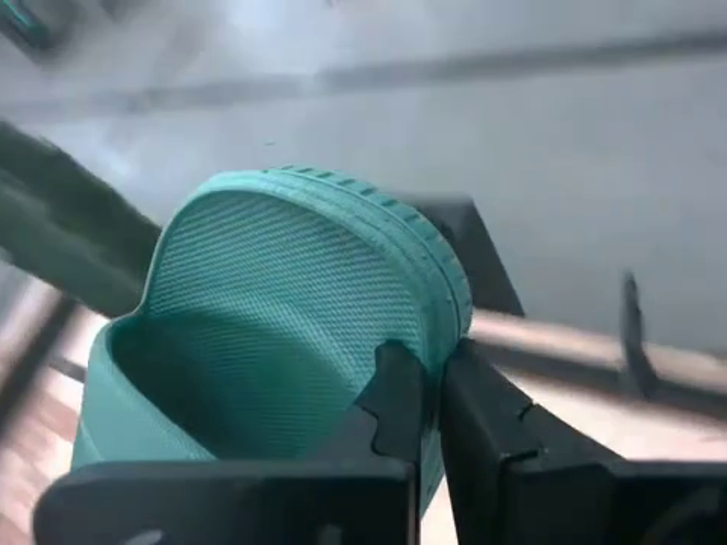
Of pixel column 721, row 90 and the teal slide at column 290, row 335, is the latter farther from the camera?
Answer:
No.
